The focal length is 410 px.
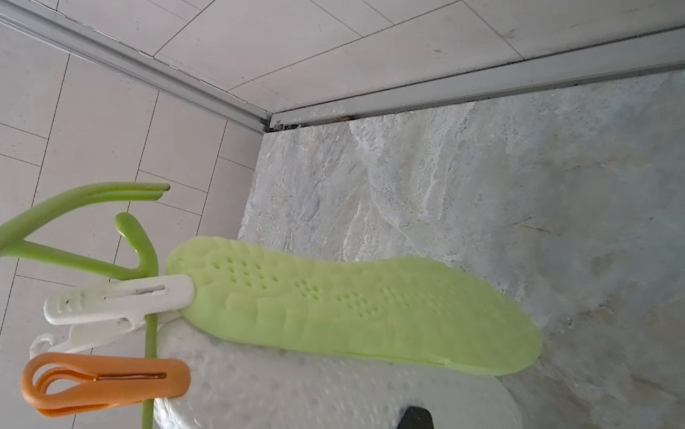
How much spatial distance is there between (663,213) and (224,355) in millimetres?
268

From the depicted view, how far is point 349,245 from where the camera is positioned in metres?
0.467

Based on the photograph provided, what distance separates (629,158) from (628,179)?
12 mm

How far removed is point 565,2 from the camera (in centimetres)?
32.2

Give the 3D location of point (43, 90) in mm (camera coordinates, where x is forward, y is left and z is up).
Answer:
(486, 410, 162)

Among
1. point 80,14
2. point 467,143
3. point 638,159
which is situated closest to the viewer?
point 638,159

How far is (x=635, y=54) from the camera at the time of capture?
1.072ft

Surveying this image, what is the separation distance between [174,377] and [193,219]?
0.545 meters

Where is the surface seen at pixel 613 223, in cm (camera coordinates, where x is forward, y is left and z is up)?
(31.0, -16.0, -0.6)

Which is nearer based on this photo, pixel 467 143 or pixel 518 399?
pixel 518 399

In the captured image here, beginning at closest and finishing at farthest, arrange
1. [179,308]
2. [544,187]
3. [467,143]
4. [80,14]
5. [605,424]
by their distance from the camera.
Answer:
[179,308] < [605,424] < [544,187] < [467,143] < [80,14]

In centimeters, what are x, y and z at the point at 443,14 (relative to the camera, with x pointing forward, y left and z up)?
(35.4, -7.1, 14.3)

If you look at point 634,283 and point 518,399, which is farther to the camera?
point 518,399

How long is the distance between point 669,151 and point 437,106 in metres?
0.181

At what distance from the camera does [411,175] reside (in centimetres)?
43.0

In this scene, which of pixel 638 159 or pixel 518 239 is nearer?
pixel 638 159

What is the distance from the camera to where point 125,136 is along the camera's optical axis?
56.3 centimetres

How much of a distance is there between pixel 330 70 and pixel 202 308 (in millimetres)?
386

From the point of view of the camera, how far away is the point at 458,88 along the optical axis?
0.418m

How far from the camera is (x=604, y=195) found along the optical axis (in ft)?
1.040

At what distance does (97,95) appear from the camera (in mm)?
532

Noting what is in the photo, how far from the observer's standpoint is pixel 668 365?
10.81 inches

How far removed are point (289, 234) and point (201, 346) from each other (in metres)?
0.401
